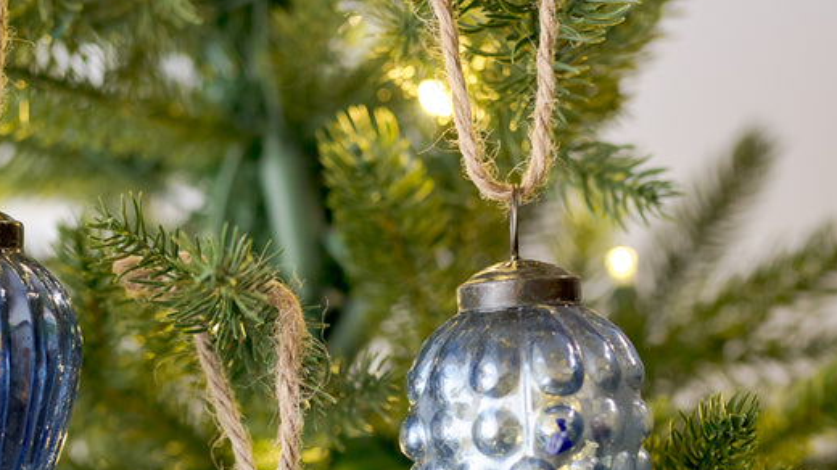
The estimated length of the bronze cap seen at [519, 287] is 23 millimetres.
